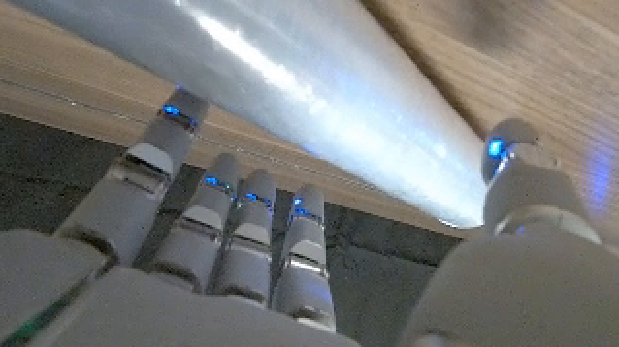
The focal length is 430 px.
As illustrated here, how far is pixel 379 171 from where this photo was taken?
6.13 inches

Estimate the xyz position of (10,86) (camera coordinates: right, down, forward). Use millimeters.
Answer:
(-276, -74, 410)

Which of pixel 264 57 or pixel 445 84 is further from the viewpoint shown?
pixel 445 84

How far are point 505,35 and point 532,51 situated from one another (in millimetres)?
13

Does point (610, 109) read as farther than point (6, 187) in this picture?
No

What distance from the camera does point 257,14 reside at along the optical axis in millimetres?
95

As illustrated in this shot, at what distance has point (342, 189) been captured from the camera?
1.837 feet

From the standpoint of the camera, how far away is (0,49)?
0.294 m

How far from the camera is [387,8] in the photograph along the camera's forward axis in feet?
0.454

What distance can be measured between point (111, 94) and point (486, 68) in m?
0.288

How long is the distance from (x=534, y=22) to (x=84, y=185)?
2.394 ft

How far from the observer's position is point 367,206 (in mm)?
662

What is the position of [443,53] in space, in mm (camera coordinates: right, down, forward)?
(49, -40, 157)

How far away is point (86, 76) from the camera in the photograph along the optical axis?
310 millimetres

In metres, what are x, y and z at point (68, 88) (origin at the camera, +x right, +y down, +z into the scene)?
(-0.196, -0.064, 0.360)

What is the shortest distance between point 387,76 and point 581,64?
0.224 ft

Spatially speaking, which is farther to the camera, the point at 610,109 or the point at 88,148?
the point at 88,148

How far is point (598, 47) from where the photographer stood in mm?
131

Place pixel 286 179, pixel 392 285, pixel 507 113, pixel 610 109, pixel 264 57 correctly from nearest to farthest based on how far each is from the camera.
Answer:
pixel 264 57 < pixel 610 109 < pixel 507 113 < pixel 286 179 < pixel 392 285

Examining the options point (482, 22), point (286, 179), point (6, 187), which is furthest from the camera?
point (6, 187)

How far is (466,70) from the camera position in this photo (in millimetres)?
165

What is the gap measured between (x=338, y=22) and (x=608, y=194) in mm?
269

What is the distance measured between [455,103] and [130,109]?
0.287 meters
